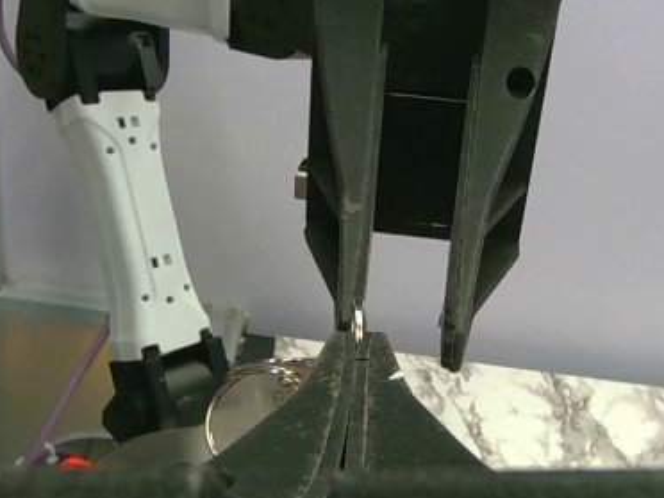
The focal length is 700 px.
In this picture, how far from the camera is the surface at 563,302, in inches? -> 34 inches.
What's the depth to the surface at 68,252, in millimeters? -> 833 millimeters.
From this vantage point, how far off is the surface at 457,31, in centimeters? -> 21 centimeters.
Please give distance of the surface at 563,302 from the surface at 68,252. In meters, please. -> 0.60 meters.
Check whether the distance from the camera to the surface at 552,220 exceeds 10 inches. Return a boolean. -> True
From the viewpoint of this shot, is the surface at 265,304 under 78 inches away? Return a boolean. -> True
